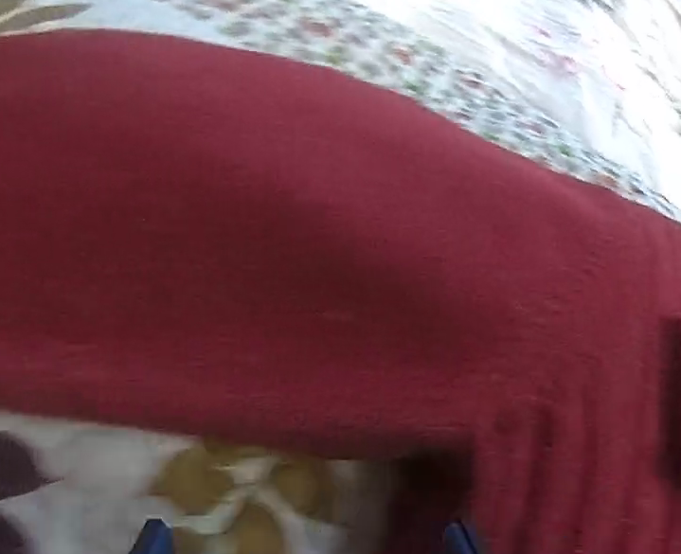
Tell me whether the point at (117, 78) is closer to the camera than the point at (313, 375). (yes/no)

no

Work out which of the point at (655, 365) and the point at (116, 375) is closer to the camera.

point at (116, 375)

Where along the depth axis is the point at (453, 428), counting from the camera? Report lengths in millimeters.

165

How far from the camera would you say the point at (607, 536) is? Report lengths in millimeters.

171

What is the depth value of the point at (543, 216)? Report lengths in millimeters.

227

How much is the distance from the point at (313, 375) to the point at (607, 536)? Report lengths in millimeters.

117

